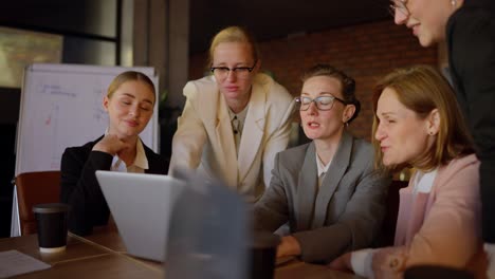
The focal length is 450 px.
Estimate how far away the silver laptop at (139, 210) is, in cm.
98.1
